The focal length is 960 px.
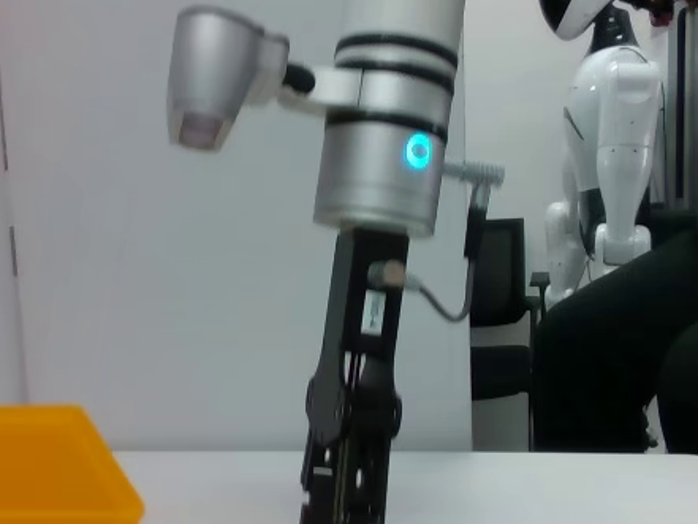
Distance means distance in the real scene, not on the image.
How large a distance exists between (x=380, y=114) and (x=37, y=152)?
18.78 inches

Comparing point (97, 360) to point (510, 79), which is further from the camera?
point (510, 79)

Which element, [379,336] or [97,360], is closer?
[379,336]

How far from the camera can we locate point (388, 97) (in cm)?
45.0

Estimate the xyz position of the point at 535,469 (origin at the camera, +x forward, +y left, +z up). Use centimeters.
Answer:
(75.6, -14.6, -16.2)

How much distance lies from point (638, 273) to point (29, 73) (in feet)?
2.574

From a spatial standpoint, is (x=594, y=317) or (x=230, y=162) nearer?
(x=230, y=162)

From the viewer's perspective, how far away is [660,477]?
28.72 inches

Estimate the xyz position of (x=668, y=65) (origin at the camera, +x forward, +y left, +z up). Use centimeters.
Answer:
(203.2, -66.1, 40.6)

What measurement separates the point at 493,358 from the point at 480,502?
2011mm

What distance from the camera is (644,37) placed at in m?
2.111

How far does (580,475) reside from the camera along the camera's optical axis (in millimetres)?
736

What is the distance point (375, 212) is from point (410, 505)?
0.312 meters

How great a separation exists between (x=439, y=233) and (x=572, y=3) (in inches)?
54.60

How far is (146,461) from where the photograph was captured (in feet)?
2.658

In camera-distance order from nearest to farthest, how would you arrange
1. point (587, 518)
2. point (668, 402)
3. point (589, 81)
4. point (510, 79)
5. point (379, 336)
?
1. point (379, 336)
2. point (587, 518)
3. point (668, 402)
4. point (589, 81)
5. point (510, 79)

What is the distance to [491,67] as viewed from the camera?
256.0cm

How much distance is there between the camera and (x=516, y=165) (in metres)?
2.591

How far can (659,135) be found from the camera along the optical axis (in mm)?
2057

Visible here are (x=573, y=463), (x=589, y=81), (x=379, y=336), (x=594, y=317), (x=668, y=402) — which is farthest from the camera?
(x=589, y=81)

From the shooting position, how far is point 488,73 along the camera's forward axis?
8.413 feet

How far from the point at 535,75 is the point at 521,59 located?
5.6 cm

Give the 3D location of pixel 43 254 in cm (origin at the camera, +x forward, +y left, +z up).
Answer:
(84.3, 26.8, 0.7)
